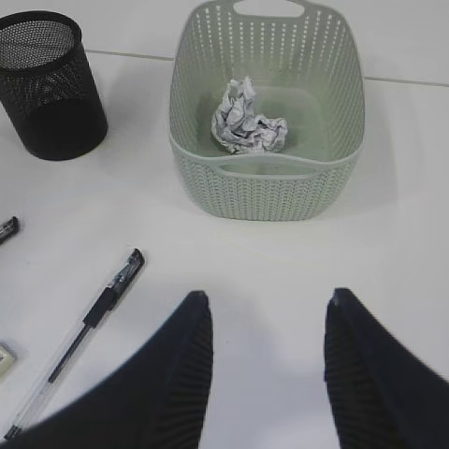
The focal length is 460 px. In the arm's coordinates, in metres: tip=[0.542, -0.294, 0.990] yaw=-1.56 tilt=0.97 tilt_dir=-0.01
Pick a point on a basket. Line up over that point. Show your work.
Basket: pixel (299, 60)
Where the gripper would land: (249, 413)
Offset right in the image ≈ 0.050 m
Offset up in the image ≈ 0.338 m
Image right, in the arm's axes = (cos(yaw), sin(yaw)) = (cos(-1.56), sin(-1.56)) = (0.011, -1.000)
Image up, in the arm's axes = (-sin(yaw), cos(yaw)) = (1.000, 0.011)
Move = offset right × image right + offset up × image up = 0.050 × (0.011, -1.000) + 0.338 × (1.000, 0.011) = (0.339, -0.046) m
New position = tip + move = (0.542, -0.294) + (0.339, -0.046) = (0.881, -0.340) m
Length of the move = √(0.339² + (-0.046)²) = 0.342 m
Lined up before the move (within 0.02 m)? 0.342 ≥ 0.02, so no
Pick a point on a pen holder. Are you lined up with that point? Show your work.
Pen holder: pixel (29, 51)
Where the gripper would land: (249, 413)
Offset right in the image ≈ -0.202 m
Offset up in the image ≈ 0.297 m
Image right, in the arm's axes = (cos(yaw), sin(yaw)) = (cos(-1.56), sin(-1.56)) = (0.011, -1.000)
Image up, in the arm's axes = (-sin(yaw), cos(yaw)) = (1.000, 0.011)
Move = offset right × image right + offset up × image up = -0.202 × (0.011, -1.000) + 0.297 × (1.000, 0.011) = (0.295, 0.205) m
New position = tip + move = (0.542, -0.294) + (0.295, 0.205) = (0.837, -0.089) m
Length of the move = √(0.295² + 0.205²) = 0.359 m
Lined up (within 0.02 m)? 0.359 ≥ 0.02, so no
